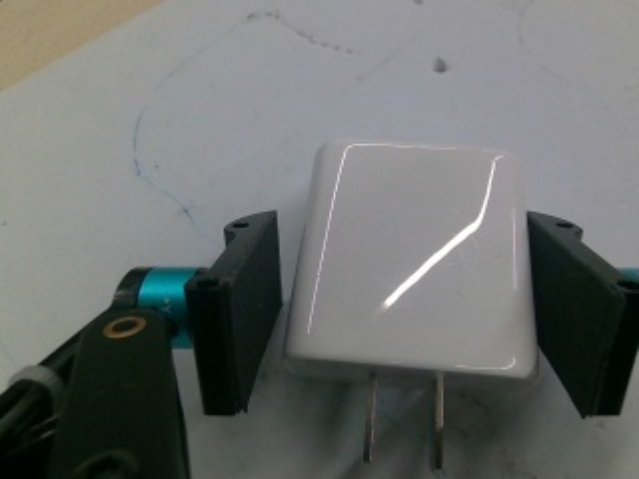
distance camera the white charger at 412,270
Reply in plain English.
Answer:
7.6 centimetres.
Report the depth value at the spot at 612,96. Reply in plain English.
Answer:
Roughly 12.7 centimetres from the viewpoint.
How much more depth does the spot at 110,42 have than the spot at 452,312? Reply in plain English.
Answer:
The spot at 110,42 sits 8.2 centimetres further back.
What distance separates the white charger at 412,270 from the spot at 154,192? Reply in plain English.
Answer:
It comes to 8.1 centimetres.
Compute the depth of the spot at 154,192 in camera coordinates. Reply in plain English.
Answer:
12.5 centimetres or so.
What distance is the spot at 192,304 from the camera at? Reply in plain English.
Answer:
Somewhere near 6.9 centimetres.
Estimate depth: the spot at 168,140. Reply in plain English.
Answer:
The camera is 13.3 centimetres from the spot at 168,140.
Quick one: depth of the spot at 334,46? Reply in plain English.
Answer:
Looks like 14.5 centimetres.
